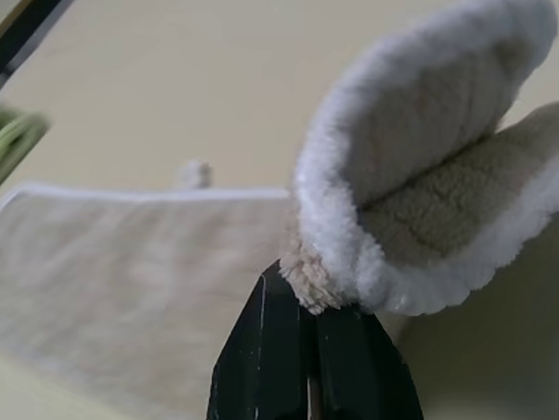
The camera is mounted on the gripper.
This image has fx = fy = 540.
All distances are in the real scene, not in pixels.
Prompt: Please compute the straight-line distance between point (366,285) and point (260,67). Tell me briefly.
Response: Estimated: 30.8 cm.

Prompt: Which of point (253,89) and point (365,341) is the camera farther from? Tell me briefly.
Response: It would be point (253,89).

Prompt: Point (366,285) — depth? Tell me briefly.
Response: 10.0 cm from the camera.

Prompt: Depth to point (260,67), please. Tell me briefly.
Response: I'd say 38.5 cm.

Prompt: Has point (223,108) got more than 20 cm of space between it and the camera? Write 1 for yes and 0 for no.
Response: 1

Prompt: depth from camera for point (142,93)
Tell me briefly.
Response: Roughly 48.5 cm.

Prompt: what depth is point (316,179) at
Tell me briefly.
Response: Point (316,179) sits about 11.0 cm away.

